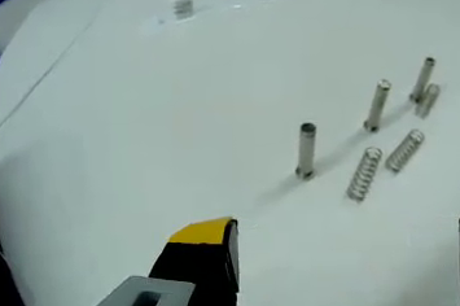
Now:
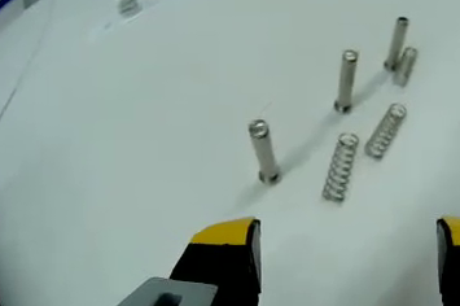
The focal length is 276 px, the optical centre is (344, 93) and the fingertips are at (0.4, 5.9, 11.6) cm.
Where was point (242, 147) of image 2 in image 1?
[285, 145]
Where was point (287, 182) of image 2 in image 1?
[318, 179]
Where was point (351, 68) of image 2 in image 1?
[384, 94]
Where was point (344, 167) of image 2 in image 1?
[367, 174]
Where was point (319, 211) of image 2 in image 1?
[342, 209]
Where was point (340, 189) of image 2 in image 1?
[361, 191]
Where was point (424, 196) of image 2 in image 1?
[434, 209]
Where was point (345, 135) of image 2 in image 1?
[371, 148]
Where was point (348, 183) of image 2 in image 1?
[369, 187]
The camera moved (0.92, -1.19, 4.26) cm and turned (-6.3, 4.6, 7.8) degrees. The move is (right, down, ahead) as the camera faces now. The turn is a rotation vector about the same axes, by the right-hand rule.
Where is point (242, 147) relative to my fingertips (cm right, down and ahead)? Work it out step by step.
Same point in image 1: (285, 145)
Lens distortion: too large to triangulate
Estimated depth ~ 20.2 cm
Right of the camera ~ -7.9 cm
Down from the camera ~ 4.2 cm
Offset = (right, down, depth) - fingertips = (-7.9, 4.2, 20.2) - (0.4, 5.9, 11.6) = (-8.3, -1.7, 8.6) cm
Between the fingers? no
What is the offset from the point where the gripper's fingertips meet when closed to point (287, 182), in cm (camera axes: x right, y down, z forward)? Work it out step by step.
Same point in image 1: (318, 179)
Lens distortion: small
Without the rotation = (318, 179) rotated by (6.3, -4.6, -7.8) degrees = (306, 152)
Shift in y = 152 - 182 = -30 px
Pixels from centre = 152 - 93 = 59 px
Depth = (focal length * move down - pixels from centre * move ahead) / shift = (276 * (-1.19) - 59 * 4.26) / (-30) = (-328.44 - 251.34) / (-30) = -579.78 / (-30) = 19.3 cm
Right of the camera ~ -4.2 cm
Down from the camera ~ 6.5 cm
Offset = (right, down, depth) - fingertips = (-4.2, 6.5, 19.3) - (0.4, 5.9, 11.6) = (-4.6, 0.6, 7.7) cm
Between the fingers? no
